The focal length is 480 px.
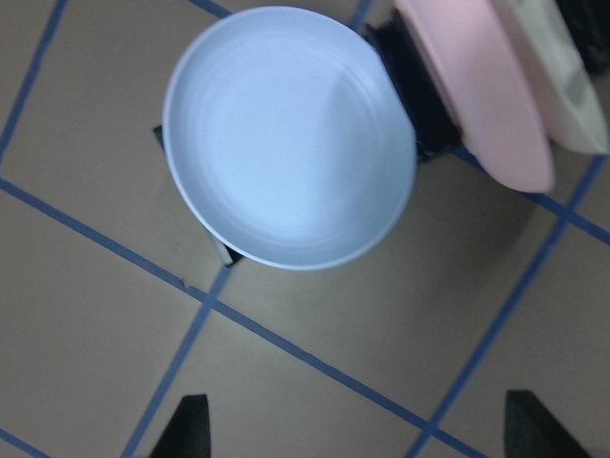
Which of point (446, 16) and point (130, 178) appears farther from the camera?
point (130, 178)

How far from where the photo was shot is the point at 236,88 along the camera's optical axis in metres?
0.394

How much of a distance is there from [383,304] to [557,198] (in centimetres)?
16.7

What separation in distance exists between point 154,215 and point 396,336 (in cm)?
23.8

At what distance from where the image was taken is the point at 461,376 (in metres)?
0.416

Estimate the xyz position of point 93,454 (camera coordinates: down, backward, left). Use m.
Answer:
(0.219, -0.471, 0.205)

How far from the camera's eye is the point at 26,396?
47.2 centimetres

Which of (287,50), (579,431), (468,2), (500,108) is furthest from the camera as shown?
(579,431)

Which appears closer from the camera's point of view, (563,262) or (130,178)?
(563,262)

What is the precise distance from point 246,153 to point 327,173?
7.0cm

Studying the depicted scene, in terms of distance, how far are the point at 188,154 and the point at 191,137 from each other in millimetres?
14

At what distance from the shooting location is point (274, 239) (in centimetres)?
40.3

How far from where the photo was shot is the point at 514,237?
0.396 m

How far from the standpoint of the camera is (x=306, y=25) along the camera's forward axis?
37.0cm

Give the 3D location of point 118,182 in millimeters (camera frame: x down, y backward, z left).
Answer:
(-41, -431, 165)

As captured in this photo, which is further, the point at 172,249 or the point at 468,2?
the point at 172,249

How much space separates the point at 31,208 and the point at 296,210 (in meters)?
0.245

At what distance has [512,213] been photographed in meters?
0.394

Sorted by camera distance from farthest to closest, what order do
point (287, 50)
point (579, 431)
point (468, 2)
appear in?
point (579, 431) > point (287, 50) > point (468, 2)

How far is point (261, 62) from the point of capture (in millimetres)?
387

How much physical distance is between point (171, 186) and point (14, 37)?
189mm

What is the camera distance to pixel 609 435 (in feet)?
1.332

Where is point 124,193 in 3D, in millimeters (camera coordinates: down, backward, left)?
(-32, -432, 160)
